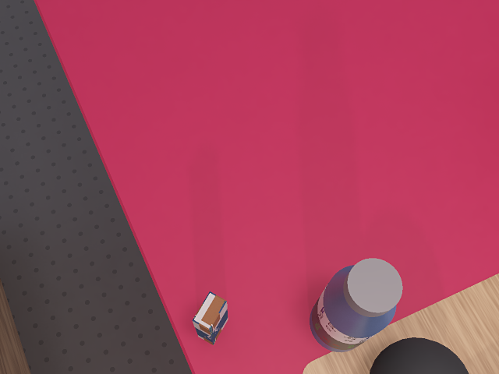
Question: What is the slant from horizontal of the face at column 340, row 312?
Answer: approx. 71 degrees

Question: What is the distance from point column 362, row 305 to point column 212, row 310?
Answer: approx. 9.6 cm

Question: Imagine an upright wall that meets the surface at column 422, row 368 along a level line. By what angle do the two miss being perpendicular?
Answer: approx. 23 degrees

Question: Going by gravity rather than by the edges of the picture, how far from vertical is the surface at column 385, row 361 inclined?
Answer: approx. 25 degrees

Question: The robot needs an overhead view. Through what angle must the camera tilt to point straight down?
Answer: approx. 23 degrees

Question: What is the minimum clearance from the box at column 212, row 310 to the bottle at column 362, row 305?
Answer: approx. 6.0 cm

